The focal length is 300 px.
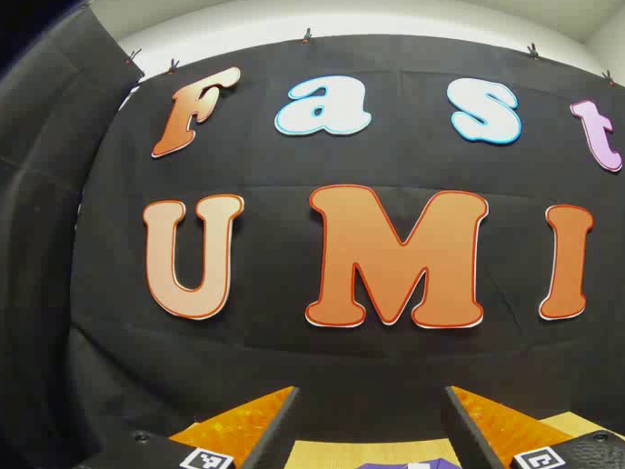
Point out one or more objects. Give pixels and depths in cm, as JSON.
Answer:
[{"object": "wooden table", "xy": [341, 454], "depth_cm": 51.8}]

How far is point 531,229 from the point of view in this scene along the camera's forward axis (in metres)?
0.50

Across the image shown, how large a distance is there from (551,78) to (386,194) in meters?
0.78

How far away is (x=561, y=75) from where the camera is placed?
56.4 centimetres

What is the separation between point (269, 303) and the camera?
23.58 inches

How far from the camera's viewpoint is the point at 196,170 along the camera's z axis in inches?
27.88

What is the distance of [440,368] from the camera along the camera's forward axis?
520mm

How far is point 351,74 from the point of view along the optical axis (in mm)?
694

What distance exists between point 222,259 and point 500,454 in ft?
2.08

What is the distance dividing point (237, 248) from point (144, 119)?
2.301 feet

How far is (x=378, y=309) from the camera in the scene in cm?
54.3

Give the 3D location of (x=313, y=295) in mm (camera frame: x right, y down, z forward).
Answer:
(1, 142, 583)

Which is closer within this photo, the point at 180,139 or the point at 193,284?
the point at 193,284

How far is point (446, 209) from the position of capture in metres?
0.54

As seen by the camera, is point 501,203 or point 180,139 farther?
point 180,139

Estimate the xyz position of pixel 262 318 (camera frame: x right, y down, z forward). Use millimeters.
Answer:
(-114, 201, 599)

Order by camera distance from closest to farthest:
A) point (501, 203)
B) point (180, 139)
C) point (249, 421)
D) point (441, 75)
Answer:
point (249, 421), point (501, 203), point (441, 75), point (180, 139)

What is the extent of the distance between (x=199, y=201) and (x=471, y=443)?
71.9 centimetres
